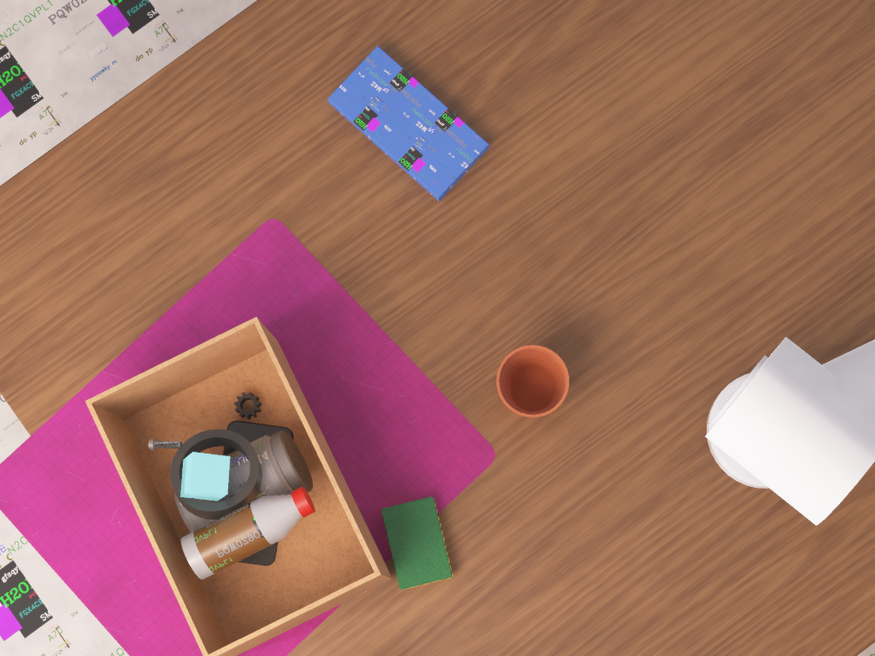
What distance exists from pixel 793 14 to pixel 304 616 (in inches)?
34.81

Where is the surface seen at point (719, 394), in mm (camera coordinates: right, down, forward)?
(312, 73, 2163)

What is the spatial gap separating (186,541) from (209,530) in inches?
1.08

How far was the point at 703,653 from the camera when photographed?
2152mm

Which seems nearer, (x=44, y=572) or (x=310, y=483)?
(x=310, y=483)

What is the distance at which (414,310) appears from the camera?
2.224 meters

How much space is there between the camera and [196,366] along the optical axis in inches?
83.72

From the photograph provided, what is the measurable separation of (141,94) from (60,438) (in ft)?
1.345

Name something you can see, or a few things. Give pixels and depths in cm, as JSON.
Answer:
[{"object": "cup", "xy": [532, 381], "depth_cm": 220.2}, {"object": "cube", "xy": [205, 477], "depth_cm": 204.1}]

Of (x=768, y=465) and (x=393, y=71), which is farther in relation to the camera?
(x=393, y=71)

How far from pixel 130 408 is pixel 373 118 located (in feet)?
1.410

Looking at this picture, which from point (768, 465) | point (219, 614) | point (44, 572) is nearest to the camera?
point (768, 465)

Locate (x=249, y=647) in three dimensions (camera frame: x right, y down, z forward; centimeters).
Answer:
(-20.5, 34.6, 212.6)

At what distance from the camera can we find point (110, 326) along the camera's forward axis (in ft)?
7.343

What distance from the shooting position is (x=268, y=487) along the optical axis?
2110 millimetres

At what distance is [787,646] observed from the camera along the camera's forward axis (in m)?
2.149

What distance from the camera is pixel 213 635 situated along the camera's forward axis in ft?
6.879

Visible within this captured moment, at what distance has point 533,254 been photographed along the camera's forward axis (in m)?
2.228
